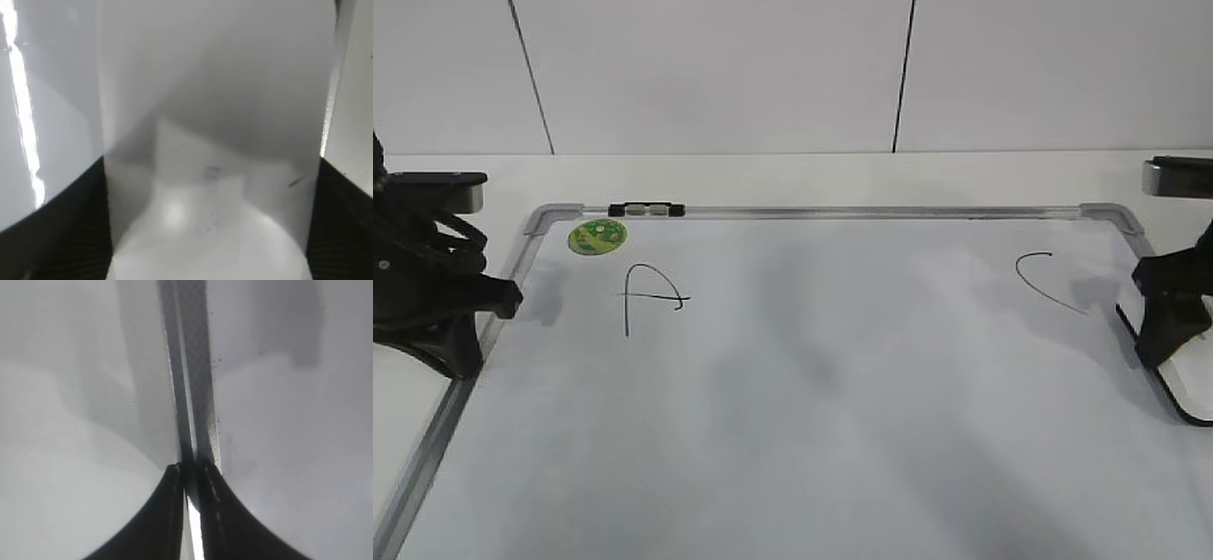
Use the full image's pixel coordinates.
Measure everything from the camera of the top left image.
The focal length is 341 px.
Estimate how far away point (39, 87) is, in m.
0.142
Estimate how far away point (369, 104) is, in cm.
14.0
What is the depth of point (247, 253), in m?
0.104
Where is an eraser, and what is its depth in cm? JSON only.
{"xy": [217, 105], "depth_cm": 9.1}
